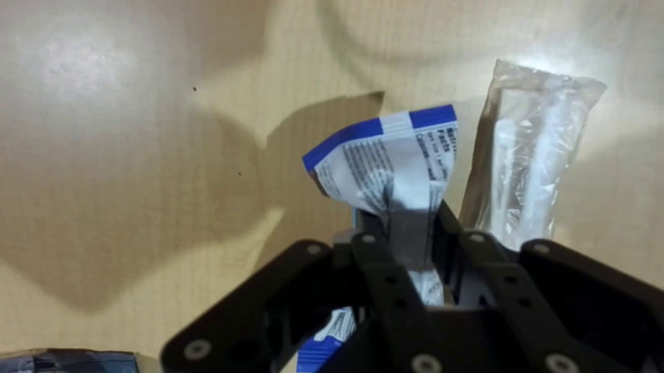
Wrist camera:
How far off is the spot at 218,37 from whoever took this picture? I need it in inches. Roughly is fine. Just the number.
8
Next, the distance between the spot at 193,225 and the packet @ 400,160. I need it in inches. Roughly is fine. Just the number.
6
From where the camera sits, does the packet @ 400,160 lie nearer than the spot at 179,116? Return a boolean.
true
